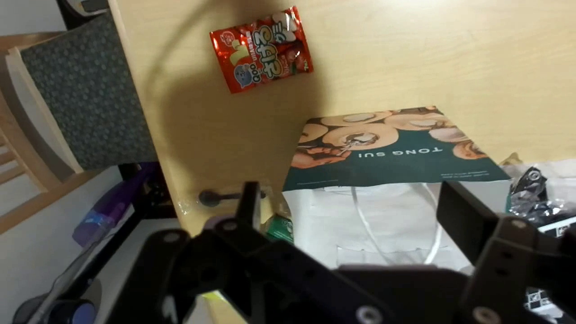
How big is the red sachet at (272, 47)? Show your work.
Actual size ≈ 14.5 cm
Edge pixels: (219, 64), (305, 38)
Size in the image = √((305 - 219)² + (64 - 38)²) = 90 px
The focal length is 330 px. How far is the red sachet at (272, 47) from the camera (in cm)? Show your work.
Depth = focal length × actual size / size in the image = 330 × 14.5 / 90 = 53.2 cm
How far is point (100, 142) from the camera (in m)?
1.05
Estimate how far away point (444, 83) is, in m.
0.52
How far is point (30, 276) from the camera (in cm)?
110.2
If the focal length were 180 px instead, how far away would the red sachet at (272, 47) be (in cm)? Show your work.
Depth = focal length × actual size / size in the image = 180 × 14.5 / 90 = 29.0 cm
